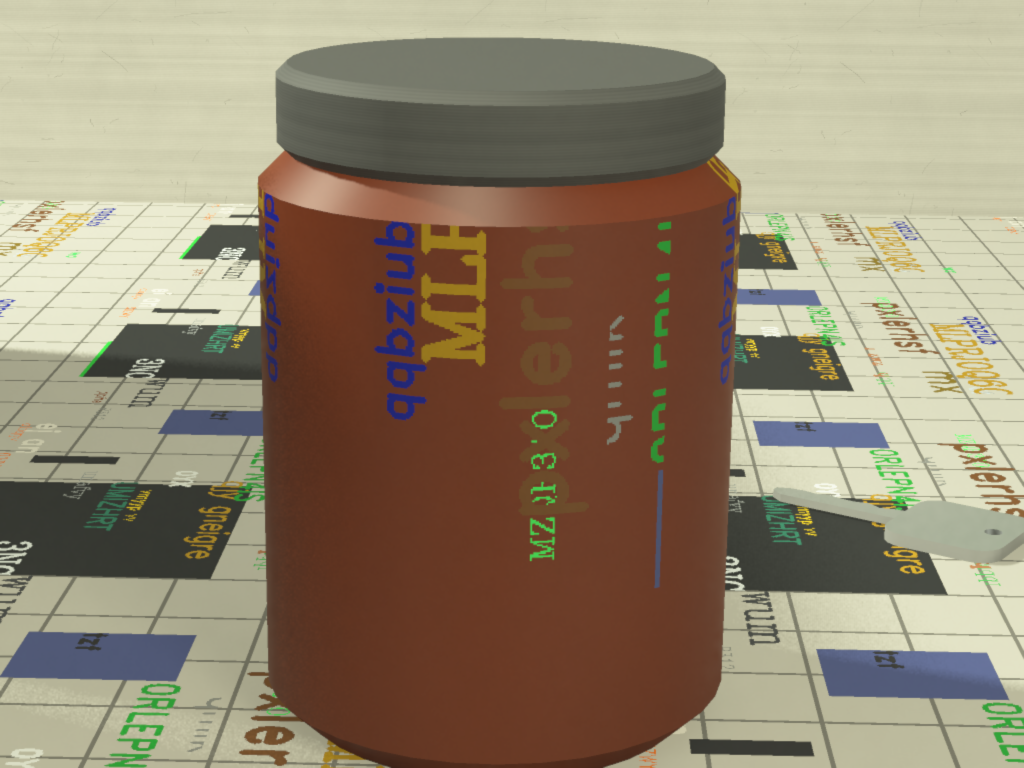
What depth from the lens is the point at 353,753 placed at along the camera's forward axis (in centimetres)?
36.2

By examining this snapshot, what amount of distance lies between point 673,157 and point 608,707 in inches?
3.58

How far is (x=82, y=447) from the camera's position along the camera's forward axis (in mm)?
529

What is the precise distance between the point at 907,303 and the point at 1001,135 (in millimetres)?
164

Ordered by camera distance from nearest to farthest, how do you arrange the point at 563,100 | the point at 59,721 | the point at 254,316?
the point at 563,100
the point at 59,721
the point at 254,316

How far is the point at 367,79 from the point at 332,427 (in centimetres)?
5.6

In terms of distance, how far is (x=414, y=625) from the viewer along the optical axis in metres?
0.341

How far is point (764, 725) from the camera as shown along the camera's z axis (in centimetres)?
37.6

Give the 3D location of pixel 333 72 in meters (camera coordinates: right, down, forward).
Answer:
(-0.029, -0.050, 0.340)

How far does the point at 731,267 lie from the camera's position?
0.351 metres

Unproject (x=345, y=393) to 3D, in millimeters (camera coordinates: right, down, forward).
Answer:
(-27, 2, 337)

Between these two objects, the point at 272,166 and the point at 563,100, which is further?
the point at 272,166

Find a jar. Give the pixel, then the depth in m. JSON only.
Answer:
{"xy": [497, 397], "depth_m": 0.329}

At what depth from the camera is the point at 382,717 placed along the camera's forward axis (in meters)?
0.348

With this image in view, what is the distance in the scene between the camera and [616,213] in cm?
32.7

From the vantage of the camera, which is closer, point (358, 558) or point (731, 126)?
point (358, 558)

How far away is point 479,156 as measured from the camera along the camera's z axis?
12.68 inches

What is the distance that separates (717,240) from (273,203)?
73 millimetres
